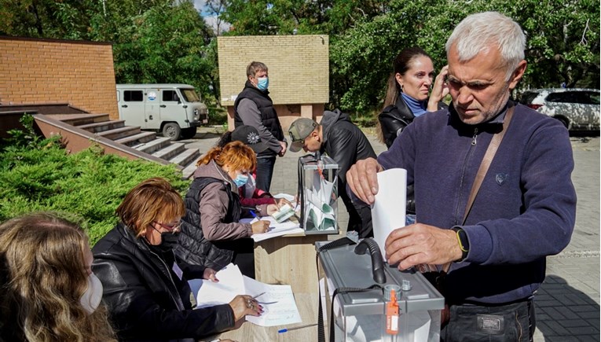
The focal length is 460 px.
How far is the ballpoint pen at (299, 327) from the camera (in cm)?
244.3
